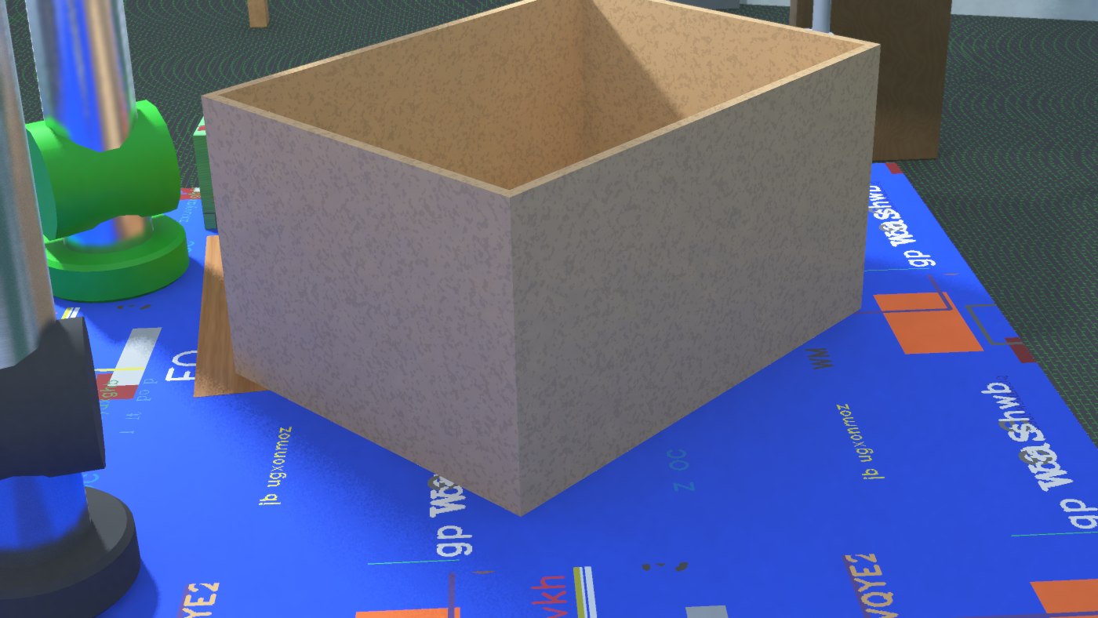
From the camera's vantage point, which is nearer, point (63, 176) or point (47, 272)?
point (47, 272)

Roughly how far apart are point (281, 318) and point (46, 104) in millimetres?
311

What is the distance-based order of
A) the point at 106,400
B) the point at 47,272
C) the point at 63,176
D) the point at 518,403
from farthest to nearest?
1. the point at 63,176
2. the point at 106,400
3. the point at 518,403
4. the point at 47,272

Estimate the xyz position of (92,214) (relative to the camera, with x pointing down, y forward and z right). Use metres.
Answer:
(-0.078, 1.268, -0.375)

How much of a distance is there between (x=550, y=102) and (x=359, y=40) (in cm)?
293.8

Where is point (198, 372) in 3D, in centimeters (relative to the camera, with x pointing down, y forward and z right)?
(4.8, 117.7, -26.8)

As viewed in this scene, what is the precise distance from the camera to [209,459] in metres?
1.061

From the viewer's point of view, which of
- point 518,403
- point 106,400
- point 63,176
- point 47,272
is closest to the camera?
point 47,272

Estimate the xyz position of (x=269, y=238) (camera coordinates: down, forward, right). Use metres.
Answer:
(-0.049, 1.080, -0.196)

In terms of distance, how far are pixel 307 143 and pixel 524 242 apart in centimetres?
18.6

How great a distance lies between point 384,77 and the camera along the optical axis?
119.0 cm

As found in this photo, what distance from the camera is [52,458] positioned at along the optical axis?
859 mm

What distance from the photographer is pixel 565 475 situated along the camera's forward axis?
101.2cm

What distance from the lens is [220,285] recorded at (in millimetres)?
1319

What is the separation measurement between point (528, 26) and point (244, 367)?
376mm

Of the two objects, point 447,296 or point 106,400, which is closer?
point 447,296

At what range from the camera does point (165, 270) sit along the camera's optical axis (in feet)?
4.288

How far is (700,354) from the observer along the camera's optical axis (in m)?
1.093

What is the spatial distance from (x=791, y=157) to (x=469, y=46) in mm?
296

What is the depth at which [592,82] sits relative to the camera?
135.9 centimetres

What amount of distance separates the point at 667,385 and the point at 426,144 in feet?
1.022

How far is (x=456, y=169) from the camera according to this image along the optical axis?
127.9cm
